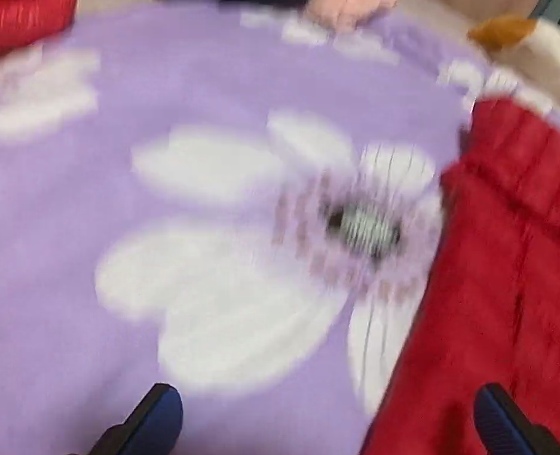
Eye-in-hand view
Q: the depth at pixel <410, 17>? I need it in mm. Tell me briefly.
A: Estimated at 584 millimetres.
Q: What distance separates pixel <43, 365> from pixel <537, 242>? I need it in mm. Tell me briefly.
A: About 267 millimetres, straight-line.
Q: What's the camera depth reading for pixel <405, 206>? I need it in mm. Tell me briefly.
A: Around 215 millimetres.
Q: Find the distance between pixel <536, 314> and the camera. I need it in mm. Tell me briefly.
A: About 146 millimetres from the camera.
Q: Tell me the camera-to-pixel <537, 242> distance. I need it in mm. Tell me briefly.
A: The depth is 193 millimetres.
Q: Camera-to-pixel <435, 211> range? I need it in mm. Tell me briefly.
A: Maybe 221 millimetres.
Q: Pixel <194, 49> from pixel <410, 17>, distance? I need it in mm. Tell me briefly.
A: I'd say 471 millimetres.
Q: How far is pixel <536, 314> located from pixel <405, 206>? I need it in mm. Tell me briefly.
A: 101 millimetres or so.
